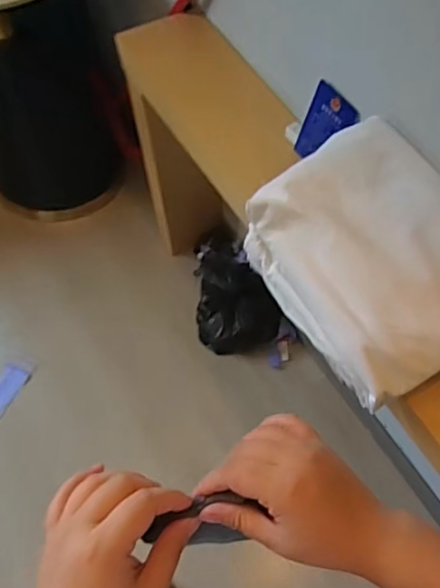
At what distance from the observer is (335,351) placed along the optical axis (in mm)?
807

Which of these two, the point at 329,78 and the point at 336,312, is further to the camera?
the point at 329,78

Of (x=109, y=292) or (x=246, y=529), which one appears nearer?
(x=246, y=529)

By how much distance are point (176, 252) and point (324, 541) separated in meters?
1.500

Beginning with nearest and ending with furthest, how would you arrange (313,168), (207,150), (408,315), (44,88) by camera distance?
1. (408,315)
2. (313,168)
3. (207,150)
4. (44,88)

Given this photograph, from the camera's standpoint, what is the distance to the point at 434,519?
1.373 meters

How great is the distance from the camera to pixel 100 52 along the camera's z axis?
5.586ft

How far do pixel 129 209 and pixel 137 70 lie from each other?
1.981ft

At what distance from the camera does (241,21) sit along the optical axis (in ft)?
3.990

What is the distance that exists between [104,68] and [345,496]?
1628 mm

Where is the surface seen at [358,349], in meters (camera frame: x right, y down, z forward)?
(0.207, 0.083, 0.771)

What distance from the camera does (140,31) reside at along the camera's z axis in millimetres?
1323

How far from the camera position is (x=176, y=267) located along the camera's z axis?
177.4 centimetres

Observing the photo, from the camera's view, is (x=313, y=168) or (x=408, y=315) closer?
(x=408, y=315)

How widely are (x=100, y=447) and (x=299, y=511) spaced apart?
1.272 meters

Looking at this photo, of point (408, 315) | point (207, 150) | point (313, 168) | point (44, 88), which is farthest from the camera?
point (44, 88)

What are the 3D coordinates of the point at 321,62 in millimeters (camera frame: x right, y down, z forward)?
(201, -425, 1068)

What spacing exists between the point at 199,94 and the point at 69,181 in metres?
0.685

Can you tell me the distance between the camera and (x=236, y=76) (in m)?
1.361

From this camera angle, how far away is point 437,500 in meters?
1.345

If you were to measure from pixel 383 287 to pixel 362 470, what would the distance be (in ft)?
3.103

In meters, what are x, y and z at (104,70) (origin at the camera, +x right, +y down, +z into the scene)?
(-0.310, -0.625, 1.732)

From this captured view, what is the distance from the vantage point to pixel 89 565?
1.063ft
